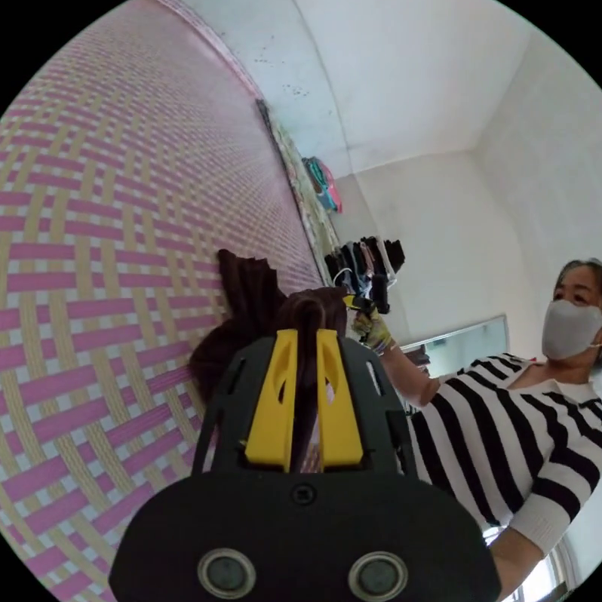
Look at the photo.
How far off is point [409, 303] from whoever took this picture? ~231.0 centimeters
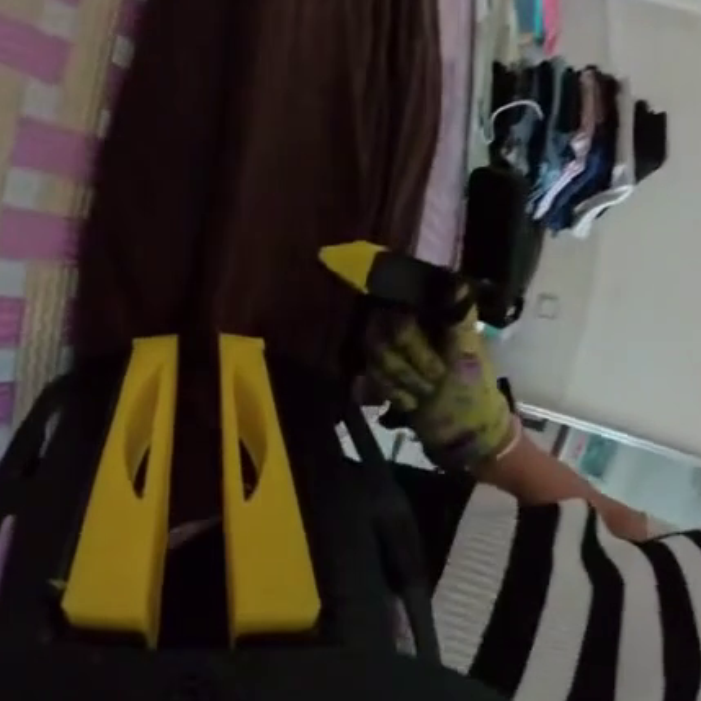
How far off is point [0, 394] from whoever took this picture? ~11.5 centimeters
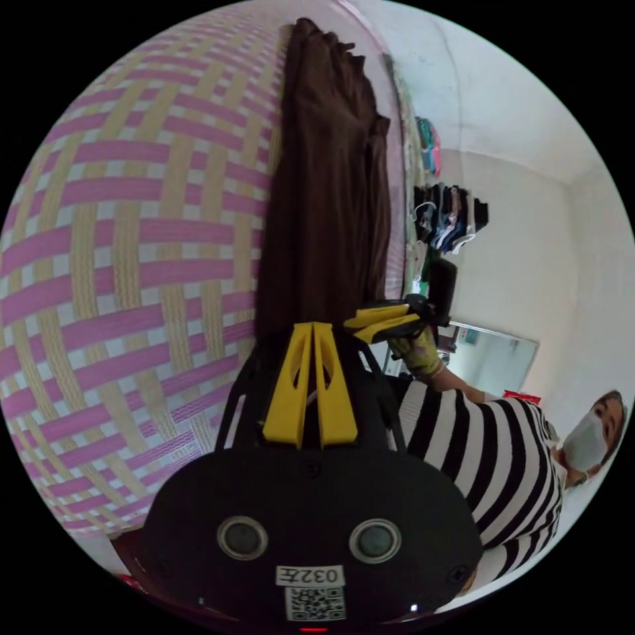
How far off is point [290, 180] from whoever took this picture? ~15.3 centimeters
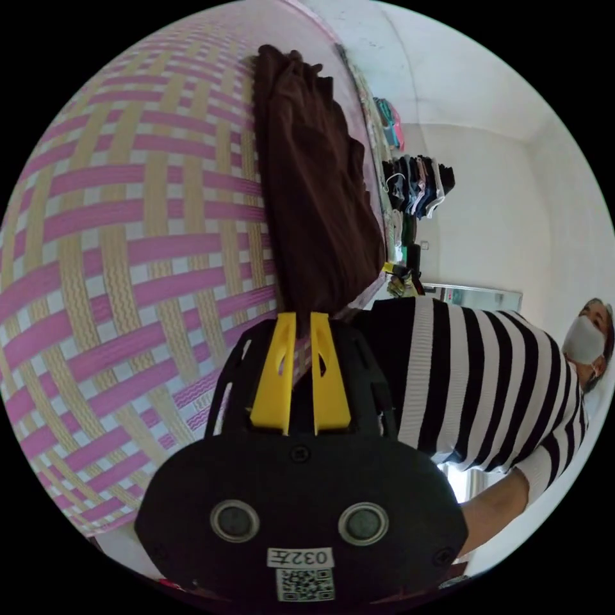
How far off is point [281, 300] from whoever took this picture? ~21.1 centimeters
